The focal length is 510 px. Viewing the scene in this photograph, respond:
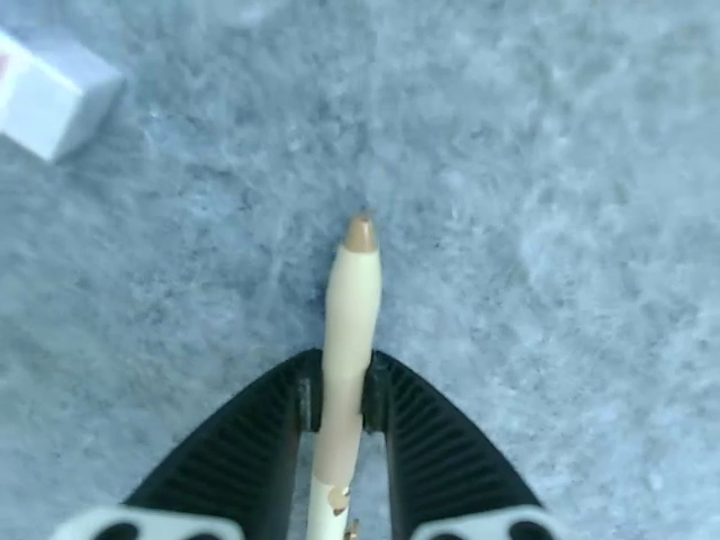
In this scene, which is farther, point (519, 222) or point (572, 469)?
point (572, 469)

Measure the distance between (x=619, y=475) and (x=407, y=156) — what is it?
11.2 centimetres

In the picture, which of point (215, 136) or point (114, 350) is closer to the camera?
point (215, 136)

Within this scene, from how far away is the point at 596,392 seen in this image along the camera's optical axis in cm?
12.9

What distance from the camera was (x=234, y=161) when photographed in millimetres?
100

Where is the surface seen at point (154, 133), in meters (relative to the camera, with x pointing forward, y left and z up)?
(0.097, 0.042, 0.026)

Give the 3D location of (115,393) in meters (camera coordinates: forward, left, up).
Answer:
(0.133, 0.068, -0.032)

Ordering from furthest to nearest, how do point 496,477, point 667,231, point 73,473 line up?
point 73,473
point 667,231
point 496,477

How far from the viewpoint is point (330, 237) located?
108mm

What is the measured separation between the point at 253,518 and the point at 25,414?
0.323ft

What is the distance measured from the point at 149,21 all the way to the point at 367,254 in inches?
2.22

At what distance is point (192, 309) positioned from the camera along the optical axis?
0.389ft

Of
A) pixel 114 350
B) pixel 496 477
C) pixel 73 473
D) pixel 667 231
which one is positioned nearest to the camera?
pixel 496 477

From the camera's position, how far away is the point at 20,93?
0.080 metres

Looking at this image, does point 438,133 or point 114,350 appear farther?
point 114,350

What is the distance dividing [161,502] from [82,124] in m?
0.065

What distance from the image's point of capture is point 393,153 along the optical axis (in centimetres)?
9.8

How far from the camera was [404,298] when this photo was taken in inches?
4.54

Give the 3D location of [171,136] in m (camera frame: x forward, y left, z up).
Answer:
(0.098, 0.039, 0.026)

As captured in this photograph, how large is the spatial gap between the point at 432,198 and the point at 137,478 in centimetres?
12.3

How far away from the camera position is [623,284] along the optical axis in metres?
0.112

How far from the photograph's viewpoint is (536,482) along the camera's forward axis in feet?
0.482

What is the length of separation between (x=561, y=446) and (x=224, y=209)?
0.352 ft
